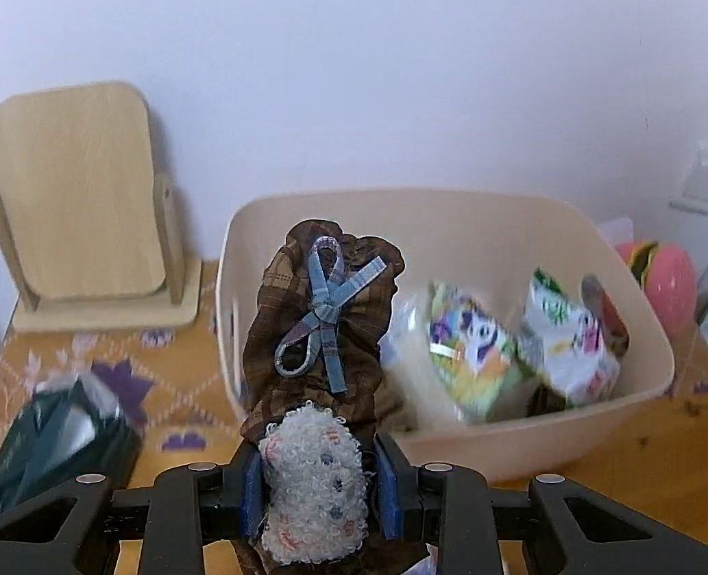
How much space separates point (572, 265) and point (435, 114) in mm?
173

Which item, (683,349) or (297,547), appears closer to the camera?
(297,547)

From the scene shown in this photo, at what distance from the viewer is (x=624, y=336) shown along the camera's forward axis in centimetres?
34.6

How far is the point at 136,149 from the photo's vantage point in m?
0.361

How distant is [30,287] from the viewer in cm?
41.0

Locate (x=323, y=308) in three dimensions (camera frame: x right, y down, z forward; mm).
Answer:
(-8, 6, 138)

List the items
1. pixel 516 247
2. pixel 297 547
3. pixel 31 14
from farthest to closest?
pixel 516 247
pixel 31 14
pixel 297 547

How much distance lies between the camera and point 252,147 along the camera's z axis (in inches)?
16.48

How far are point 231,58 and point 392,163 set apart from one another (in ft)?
0.543

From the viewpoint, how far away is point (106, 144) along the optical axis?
353mm

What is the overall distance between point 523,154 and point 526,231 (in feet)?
0.242

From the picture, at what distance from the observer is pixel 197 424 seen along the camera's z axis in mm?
370

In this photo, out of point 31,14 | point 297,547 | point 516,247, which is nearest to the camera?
point 297,547

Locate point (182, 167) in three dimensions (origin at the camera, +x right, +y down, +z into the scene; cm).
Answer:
(-14.7, -10.6, 42.0)

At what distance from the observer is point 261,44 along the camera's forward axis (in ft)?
1.186

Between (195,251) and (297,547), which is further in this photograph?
(195,251)

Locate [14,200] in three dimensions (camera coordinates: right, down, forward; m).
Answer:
(-0.282, -0.080, 0.358)

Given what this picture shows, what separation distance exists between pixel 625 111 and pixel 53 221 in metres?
0.520

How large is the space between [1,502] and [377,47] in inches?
16.96

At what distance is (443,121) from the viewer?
420 mm

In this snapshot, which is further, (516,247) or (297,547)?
(516,247)

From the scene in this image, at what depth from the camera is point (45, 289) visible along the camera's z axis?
413 mm

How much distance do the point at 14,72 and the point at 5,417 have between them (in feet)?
0.969
